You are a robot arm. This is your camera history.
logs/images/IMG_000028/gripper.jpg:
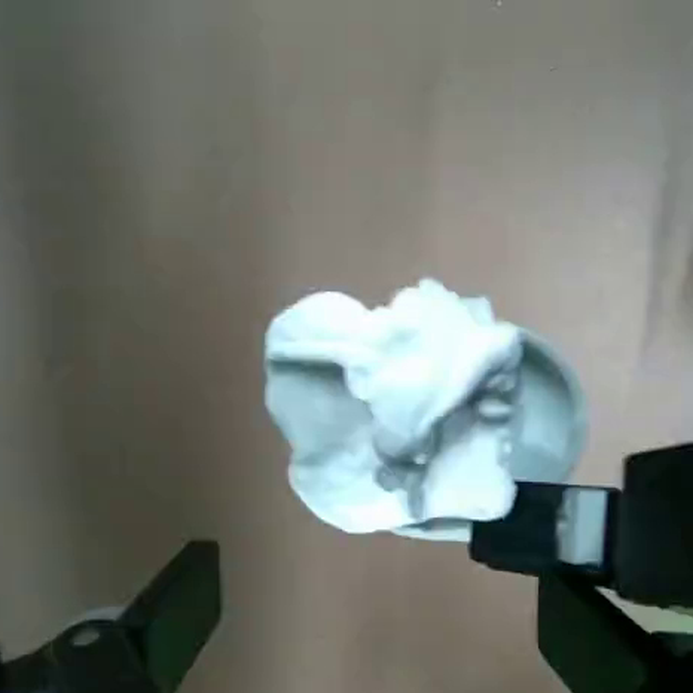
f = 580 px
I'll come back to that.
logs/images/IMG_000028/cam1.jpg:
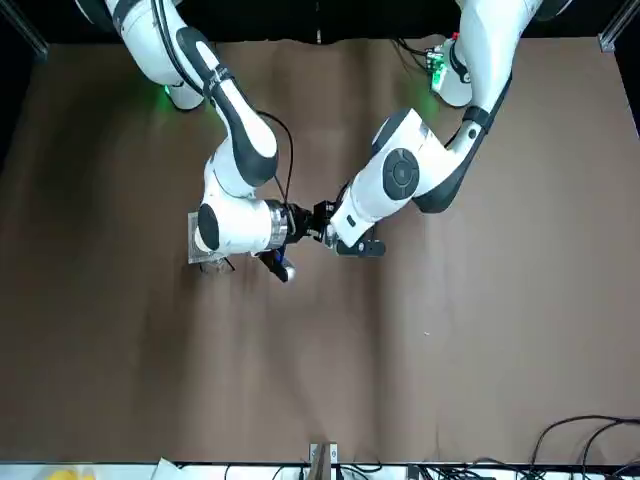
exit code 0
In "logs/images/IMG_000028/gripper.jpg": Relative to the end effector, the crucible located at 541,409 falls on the right.
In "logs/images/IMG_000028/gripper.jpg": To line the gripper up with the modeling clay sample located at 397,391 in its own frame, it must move 1.9 inches up.
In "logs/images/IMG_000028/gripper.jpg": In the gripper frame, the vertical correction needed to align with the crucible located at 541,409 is 1.6 inches up.
